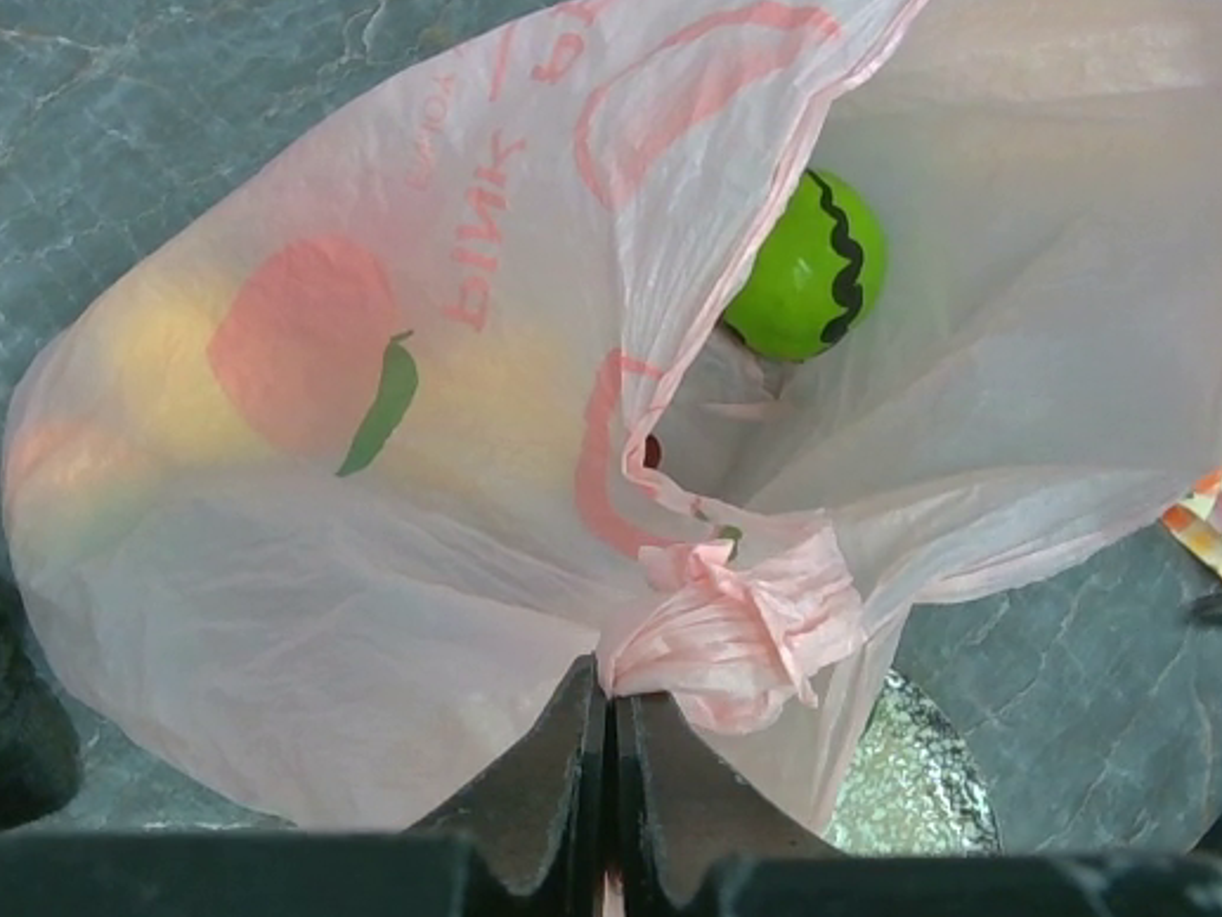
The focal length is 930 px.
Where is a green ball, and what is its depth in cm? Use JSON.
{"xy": [823, 261], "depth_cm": 38.6}
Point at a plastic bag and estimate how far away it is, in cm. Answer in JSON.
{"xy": [455, 306], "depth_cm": 28.6}
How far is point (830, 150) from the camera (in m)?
0.39
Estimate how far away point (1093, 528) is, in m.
0.25
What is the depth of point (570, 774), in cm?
9.6
